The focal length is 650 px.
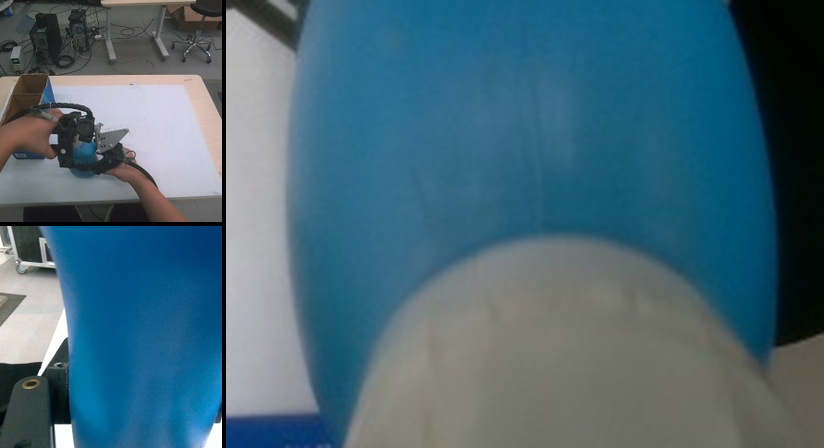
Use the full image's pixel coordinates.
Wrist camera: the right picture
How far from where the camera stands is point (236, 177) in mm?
254

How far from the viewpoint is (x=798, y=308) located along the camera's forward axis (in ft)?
1.294

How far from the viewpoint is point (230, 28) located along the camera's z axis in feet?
0.771

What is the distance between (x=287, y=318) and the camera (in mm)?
276

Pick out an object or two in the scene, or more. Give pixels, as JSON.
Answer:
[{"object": "pale whitish cap", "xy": [574, 425]}]

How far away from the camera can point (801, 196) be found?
0.371m

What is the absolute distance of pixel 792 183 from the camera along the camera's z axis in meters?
0.372

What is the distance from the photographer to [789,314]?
399mm

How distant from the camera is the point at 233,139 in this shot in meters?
0.249
